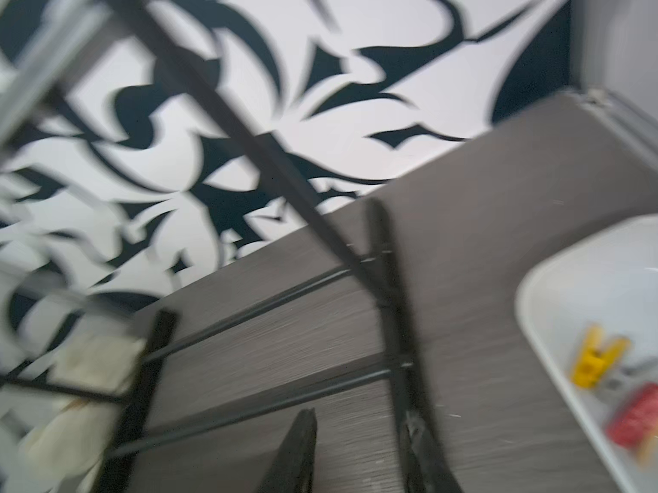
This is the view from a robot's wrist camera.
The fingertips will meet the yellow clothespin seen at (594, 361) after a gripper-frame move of 7.8 inches right, 3.9 inches down and 5.0 inches forward.
